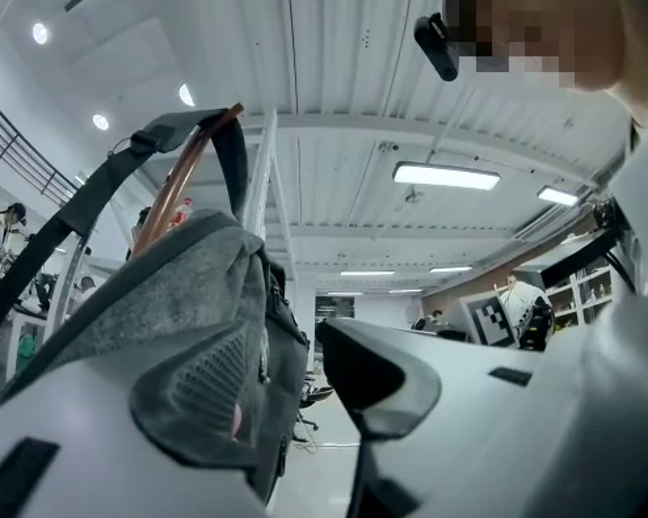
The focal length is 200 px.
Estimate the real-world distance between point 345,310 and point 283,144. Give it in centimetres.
Around 434 centimetres, point to point.
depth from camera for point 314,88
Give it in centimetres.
Looks like 114 centimetres.
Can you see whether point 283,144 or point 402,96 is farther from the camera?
Farther: point 283,144
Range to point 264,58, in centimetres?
Looks like 87 centimetres.
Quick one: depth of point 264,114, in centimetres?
Maybe 130 centimetres.
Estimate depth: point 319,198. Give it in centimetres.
Estimated at 249 centimetres.
